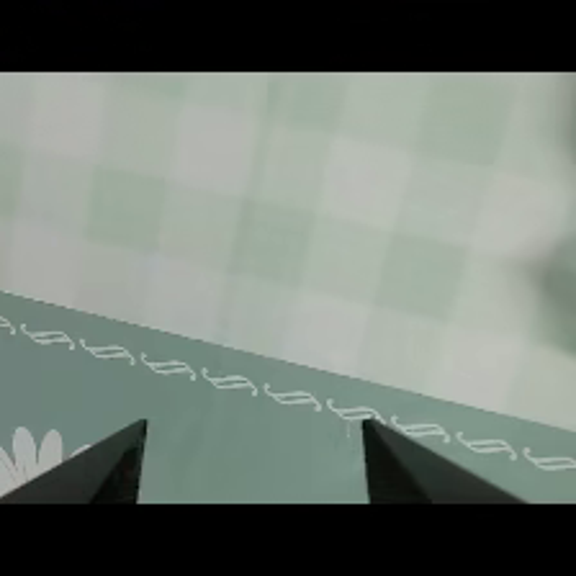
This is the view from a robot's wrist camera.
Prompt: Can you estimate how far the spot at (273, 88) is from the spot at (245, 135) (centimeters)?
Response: 2.7

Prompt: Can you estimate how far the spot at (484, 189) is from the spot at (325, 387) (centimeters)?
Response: 13.3

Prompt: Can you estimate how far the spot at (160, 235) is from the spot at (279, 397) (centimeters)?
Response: 11.2

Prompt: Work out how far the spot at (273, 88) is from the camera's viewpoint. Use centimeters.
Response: 30.1

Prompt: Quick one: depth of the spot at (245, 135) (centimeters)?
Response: 30.7

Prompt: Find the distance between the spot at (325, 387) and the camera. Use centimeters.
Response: 33.0

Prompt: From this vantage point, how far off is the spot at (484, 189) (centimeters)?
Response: 29.9

